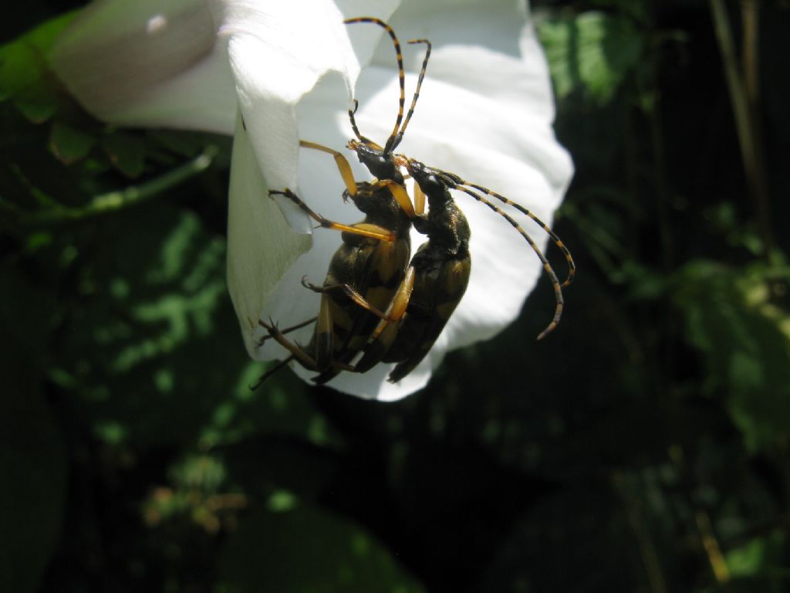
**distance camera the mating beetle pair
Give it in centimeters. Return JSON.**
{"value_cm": 9.0}

